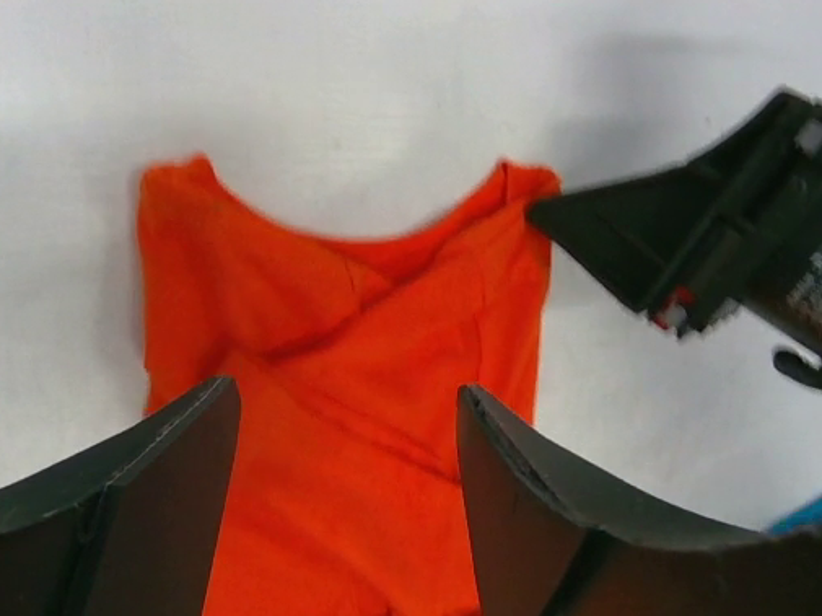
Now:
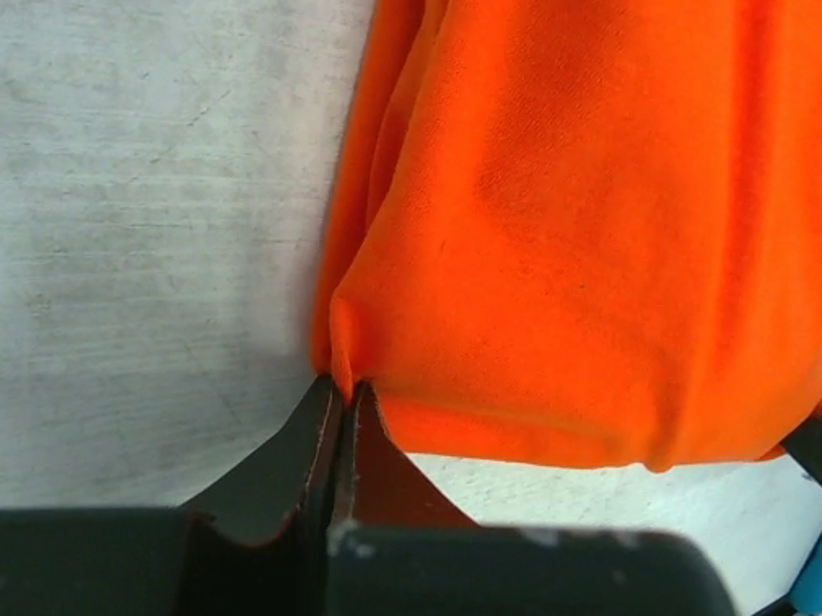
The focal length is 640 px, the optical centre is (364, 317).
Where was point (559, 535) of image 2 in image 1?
on the gripper
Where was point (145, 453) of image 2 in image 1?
out of view
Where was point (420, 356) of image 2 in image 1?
out of view
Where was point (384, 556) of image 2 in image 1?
on the gripper
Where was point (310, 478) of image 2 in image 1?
on the gripper
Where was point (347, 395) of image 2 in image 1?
on the gripper
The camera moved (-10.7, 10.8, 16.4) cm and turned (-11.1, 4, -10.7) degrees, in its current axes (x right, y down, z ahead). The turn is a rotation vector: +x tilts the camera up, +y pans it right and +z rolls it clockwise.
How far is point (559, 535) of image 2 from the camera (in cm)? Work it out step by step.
Same point in image 1: it moves with the camera, so can't triangulate
Depth ≈ 3.1 cm
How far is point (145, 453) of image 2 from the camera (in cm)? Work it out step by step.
Same point in image 1: out of view, so can't triangulate
Depth ≈ 13.3 cm
